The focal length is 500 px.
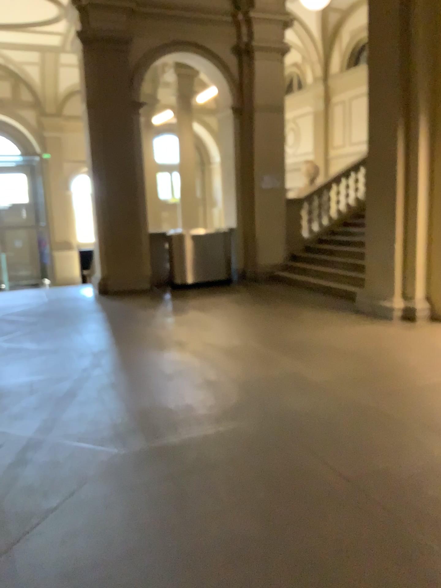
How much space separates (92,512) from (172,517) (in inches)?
15.7

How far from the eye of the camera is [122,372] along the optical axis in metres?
4.42

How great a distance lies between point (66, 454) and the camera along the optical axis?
118 inches

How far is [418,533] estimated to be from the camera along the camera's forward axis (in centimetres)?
221

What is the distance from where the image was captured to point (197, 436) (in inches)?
126

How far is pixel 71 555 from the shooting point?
214 cm

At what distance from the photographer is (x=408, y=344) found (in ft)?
16.1

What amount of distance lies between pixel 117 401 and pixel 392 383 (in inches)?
84.1

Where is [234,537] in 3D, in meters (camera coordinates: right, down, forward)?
(0.06, 1.08, 2.21)

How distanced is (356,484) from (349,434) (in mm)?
570

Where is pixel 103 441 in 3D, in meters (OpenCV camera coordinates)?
(-0.74, 0.94, 3.16)

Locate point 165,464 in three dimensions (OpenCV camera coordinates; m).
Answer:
(-0.32, 0.97, 2.85)

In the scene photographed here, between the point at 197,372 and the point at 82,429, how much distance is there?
1283mm

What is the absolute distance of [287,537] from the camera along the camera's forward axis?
7.19ft

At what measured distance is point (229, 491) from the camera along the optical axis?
8.40ft

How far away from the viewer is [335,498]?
247cm
